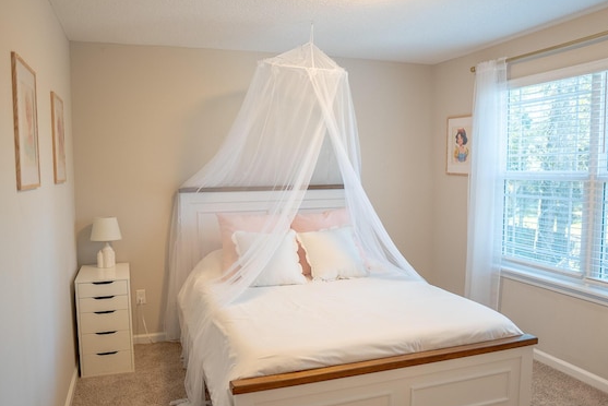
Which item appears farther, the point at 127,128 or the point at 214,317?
the point at 127,128

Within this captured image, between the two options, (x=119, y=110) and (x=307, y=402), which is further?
(x=119, y=110)

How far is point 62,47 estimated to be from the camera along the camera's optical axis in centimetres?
337

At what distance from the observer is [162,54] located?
3913mm

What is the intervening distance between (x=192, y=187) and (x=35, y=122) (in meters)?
1.71

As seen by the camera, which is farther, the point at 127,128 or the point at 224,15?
the point at 127,128

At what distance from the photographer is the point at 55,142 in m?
2.78

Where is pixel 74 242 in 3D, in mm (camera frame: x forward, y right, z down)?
(3664, -1800, 313)

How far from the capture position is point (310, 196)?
4.27m

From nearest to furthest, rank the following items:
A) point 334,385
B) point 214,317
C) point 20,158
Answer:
point 20,158
point 334,385
point 214,317

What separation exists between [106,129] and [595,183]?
11.9 feet

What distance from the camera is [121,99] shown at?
3.84 metres

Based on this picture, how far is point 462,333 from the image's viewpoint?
254cm

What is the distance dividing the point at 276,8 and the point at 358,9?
53cm

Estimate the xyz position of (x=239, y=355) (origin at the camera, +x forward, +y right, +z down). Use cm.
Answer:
(225, -31, 73)

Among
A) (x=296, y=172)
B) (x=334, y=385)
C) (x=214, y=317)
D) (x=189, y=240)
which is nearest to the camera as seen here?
(x=334, y=385)

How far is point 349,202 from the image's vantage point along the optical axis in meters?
3.41

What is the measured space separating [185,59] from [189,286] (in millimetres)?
1889

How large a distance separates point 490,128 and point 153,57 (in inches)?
110

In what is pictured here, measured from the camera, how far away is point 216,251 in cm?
383

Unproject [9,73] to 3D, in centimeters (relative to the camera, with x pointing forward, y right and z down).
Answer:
(181, -114, -50)

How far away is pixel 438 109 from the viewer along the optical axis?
470 cm

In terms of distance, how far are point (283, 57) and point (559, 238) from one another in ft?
7.69
